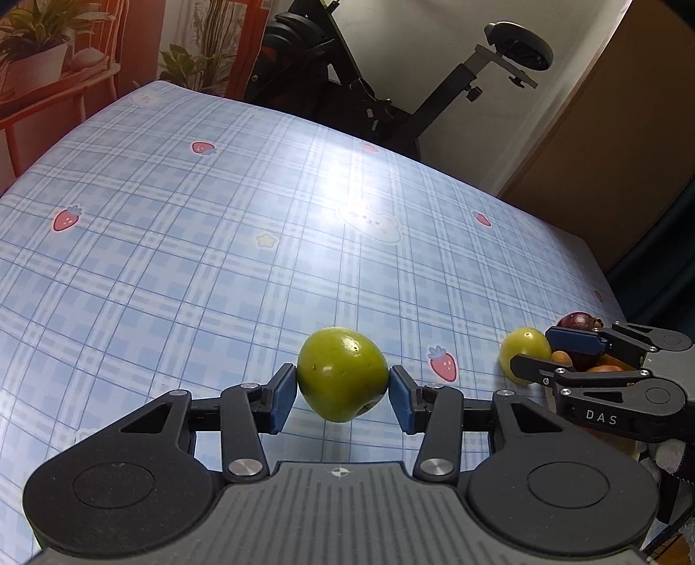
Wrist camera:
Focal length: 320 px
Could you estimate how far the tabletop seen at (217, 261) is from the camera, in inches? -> 8.7 inches.
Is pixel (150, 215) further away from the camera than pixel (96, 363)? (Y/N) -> Y.
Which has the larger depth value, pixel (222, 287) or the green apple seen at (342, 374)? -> Pixel (222, 287).
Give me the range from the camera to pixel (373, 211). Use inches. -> 12.6 inches.
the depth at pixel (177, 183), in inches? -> 10.0 inches.
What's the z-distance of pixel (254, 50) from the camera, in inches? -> 32.7 inches.
